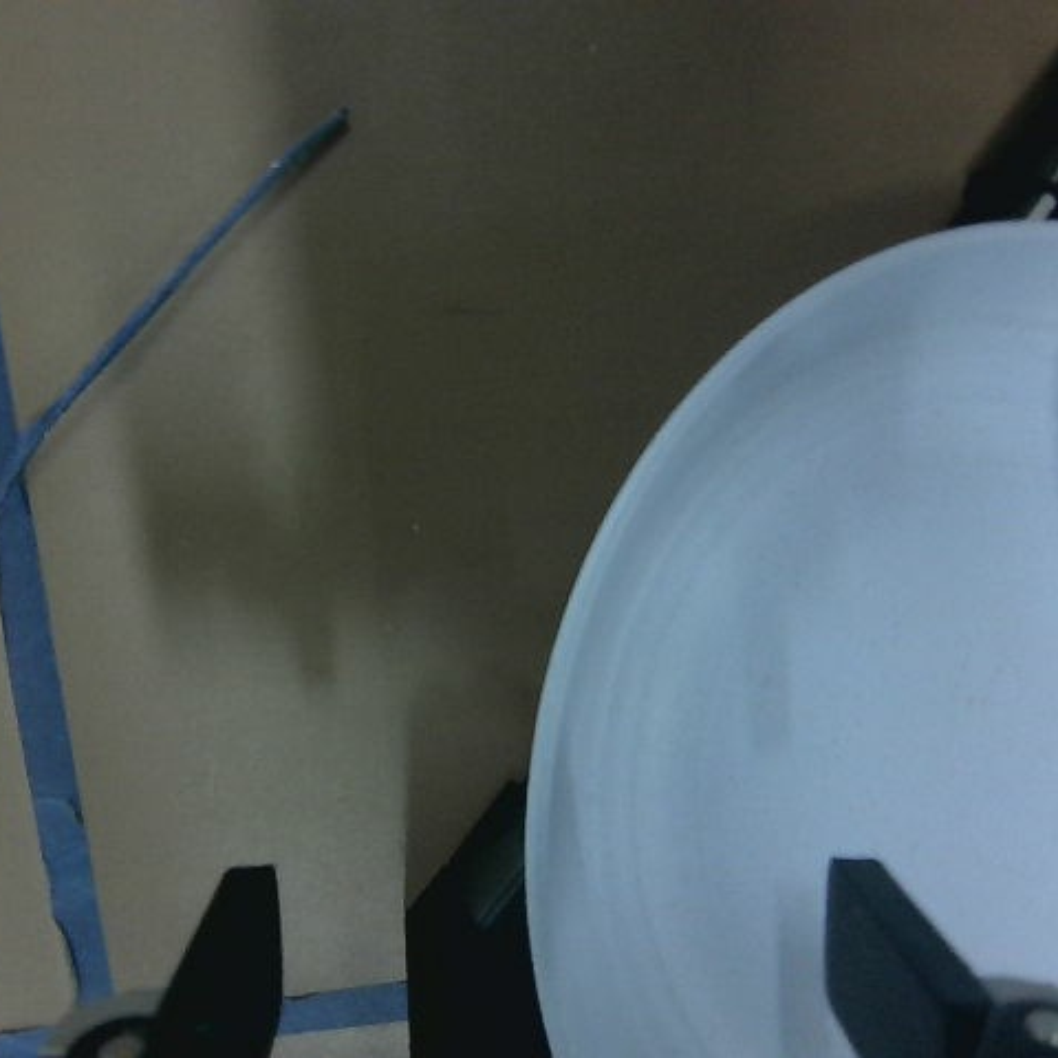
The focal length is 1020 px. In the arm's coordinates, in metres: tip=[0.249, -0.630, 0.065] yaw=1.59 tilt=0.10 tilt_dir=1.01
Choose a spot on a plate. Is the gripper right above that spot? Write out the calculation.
Plate: at (865, 629)
Where the gripper would land: (540, 881)
Gap right in the image ~ 0.069 m
Gap up in the image ~ 0.031 m
Image right, in the arm's axes = (cos(yaw), sin(yaw)) = (cos(1.59), sin(1.59)) = (-0.019, 1.000)
Image up, in the arm's axes = (-sin(yaw), cos(yaw)) = (-1.000, -0.019)
Move = gap right * image right + gap up * image up = 0.069 * (-0.019, 1.000) + 0.031 * (-1.000, -0.019) = (-0.032, 0.068) m
New position = tip + move = (0.249, -0.630) + (-0.032, 0.068) = (0.217, -0.562) m
Distance to move = sqrt((-0.032)**2 + 0.068**2) = 0.075 m
Lined up (within 0.02 m)? 0.075 >= 0.02, so no
